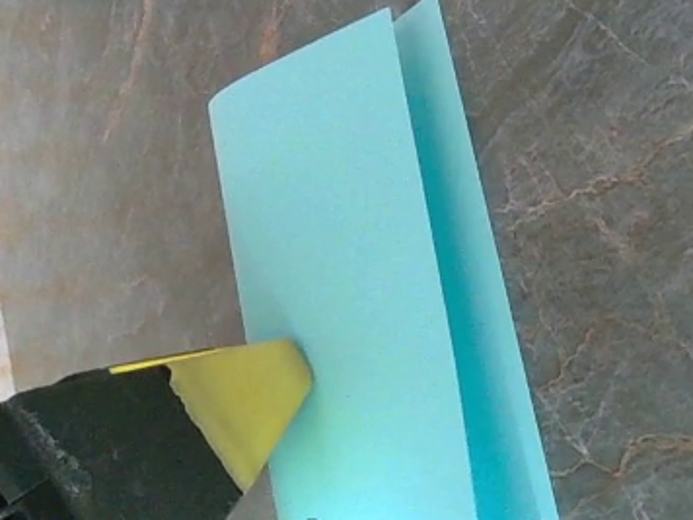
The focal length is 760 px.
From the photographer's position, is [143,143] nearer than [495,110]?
No

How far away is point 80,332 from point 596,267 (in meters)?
0.407

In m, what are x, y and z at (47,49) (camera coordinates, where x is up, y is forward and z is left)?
(0.129, 0.487, 0.183)

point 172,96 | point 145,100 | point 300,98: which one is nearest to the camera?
point 300,98

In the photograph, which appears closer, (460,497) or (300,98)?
(460,497)

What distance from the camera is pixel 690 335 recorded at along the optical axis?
14.0 cm

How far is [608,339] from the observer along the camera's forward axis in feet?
0.511

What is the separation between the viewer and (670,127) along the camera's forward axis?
13.9 centimetres

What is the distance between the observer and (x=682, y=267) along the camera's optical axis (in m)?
0.140

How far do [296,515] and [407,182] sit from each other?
0.105 m

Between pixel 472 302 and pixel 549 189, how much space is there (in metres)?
0.038

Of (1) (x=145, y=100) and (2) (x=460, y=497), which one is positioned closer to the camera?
(2) (x=460, y=497)

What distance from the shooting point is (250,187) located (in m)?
0.241

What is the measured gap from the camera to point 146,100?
35.9 cm

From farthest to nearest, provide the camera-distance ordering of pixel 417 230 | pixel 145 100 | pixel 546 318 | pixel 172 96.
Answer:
pixel 145 100, pixel 172 96, pixel 417 230, pixel 546 318

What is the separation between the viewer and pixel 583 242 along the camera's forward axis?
0.159 metres

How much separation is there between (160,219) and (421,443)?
20.7 cm

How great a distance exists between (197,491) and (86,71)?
1.034ft

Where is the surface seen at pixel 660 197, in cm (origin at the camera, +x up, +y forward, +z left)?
(1.2, 14.2, -6.1)

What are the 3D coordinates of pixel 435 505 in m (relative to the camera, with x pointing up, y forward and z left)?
(-0.062, 0.191, -0.023)

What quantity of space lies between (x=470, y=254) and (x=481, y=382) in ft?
0.106

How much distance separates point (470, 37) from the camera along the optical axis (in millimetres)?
181

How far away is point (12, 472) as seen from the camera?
0.582 feet
